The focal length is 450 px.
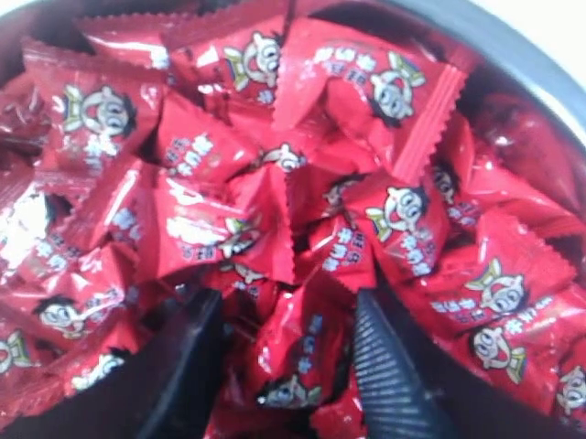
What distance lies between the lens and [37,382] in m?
0.126

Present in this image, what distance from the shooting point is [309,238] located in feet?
0.392

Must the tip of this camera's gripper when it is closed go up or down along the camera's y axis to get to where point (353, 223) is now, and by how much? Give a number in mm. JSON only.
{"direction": "up", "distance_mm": 26}

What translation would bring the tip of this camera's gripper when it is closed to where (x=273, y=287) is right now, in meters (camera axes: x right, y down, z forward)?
(-0.005, -0.007, 0.006)

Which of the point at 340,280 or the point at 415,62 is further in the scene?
the point at 340,280

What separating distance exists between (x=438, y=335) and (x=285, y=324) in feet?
0.157

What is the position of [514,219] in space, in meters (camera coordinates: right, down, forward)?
(0.056, 0.005, 0.115)

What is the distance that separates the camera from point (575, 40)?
0.426 feet

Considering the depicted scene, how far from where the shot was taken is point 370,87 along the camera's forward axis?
9.4cm

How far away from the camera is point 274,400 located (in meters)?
0.112

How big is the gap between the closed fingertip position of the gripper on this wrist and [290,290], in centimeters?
0.8

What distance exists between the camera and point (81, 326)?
0.115 metres

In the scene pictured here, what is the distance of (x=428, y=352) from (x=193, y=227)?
60 mm

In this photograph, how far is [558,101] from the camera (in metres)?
0.097

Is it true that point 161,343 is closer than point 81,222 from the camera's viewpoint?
Yes

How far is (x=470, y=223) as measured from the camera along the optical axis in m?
0.123

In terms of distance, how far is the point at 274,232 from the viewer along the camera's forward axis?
0.377 ft

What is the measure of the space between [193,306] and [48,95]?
60 mm

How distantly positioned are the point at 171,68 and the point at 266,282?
2.42 inches

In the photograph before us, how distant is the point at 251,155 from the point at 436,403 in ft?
0.229

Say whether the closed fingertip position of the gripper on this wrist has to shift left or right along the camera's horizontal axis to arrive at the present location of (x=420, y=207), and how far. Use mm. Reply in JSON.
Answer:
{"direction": "right", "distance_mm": 33}

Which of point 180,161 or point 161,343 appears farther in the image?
point 180,161

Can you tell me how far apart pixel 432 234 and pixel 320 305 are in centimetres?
3.5

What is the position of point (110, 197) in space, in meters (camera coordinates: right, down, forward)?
(-0.045, -0.001, 0.113)

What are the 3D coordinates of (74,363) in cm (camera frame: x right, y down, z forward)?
(-5.6, 4.2, 11.7)
